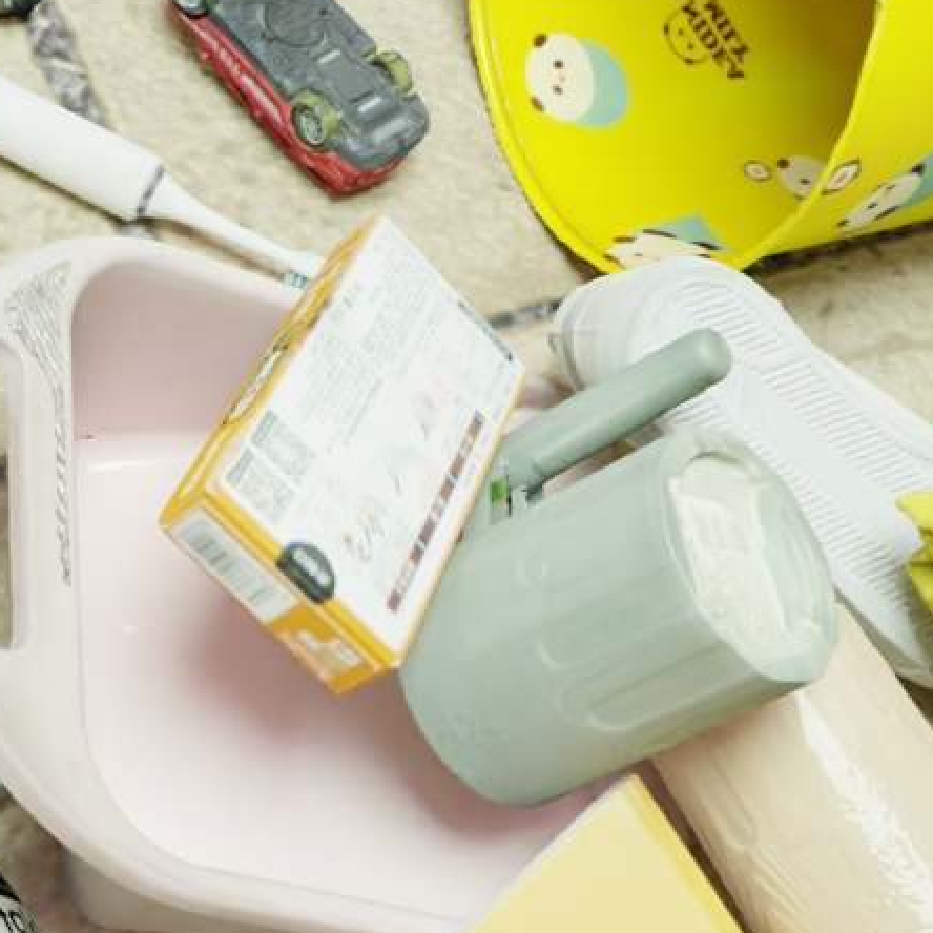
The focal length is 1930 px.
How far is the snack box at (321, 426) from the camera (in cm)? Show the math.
Opposite edges: (461, 296), (251, 617)
Physical size ≈ 11.5 cm
Size in the image = √((461 − 251)² + (617 − 296)²) = 384 px
Distance = focal length × physical size ÷ size in the image = 1930 × 11.5 ÷ 384 = 57.8 cm
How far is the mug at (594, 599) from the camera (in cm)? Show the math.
Opposite edges: (400, 687), (797, 502)
Physical size ≈ 13.0 cm
Size in the image = √((797 − 400)² + (687 − 502)²) = 438 px
Distance = focal length × physical size ÷ size in the image = 1930 × 13.0 ÷ 438 = 57.3 cm
